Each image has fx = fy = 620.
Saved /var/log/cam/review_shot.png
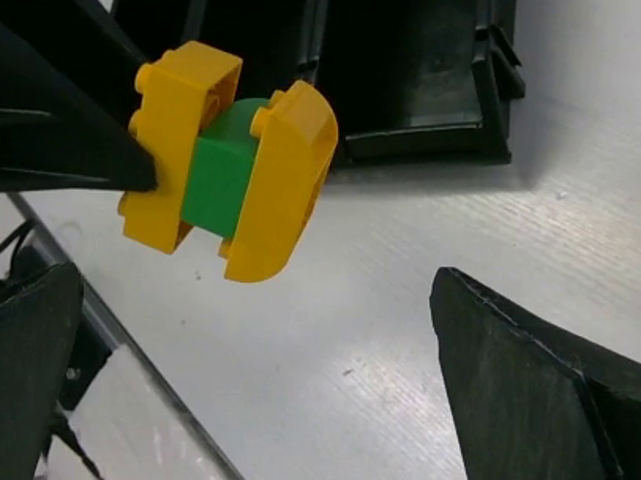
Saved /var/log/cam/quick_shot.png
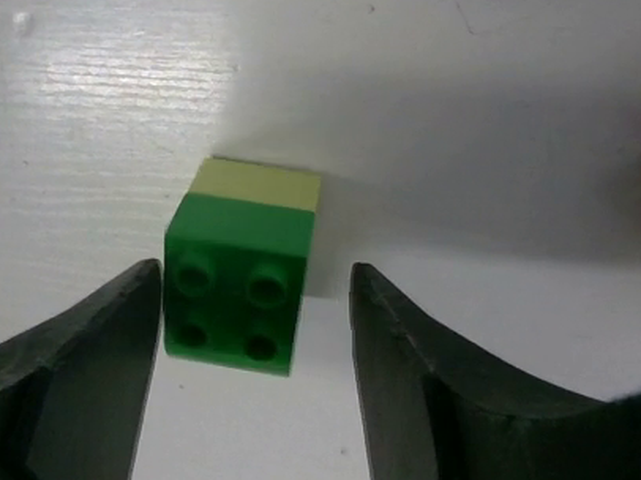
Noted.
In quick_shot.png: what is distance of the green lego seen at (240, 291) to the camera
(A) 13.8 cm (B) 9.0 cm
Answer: (A) 13.8 cm
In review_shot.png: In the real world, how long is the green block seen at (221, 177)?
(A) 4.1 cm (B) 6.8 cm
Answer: (A) 4.1 cm
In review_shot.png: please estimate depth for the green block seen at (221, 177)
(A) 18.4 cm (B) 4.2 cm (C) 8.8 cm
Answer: (A) 18.4 cm
